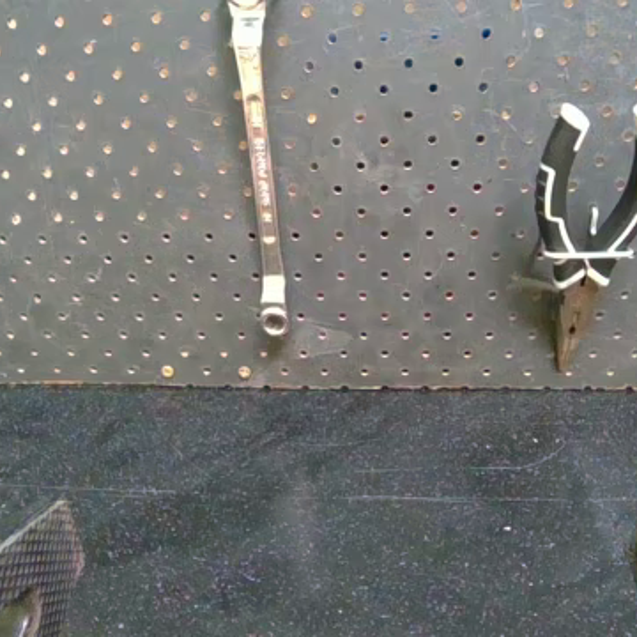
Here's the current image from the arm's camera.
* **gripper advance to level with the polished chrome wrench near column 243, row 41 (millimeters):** 242
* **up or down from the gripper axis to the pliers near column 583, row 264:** down
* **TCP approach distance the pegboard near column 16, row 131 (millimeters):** 256
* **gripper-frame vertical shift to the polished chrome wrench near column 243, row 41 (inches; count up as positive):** 2.8
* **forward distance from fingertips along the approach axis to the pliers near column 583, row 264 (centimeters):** 22.0
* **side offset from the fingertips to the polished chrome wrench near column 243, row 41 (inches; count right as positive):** -2.5
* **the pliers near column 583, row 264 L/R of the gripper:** right
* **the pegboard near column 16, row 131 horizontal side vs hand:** left
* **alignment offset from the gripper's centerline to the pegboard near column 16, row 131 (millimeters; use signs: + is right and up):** -201, 25
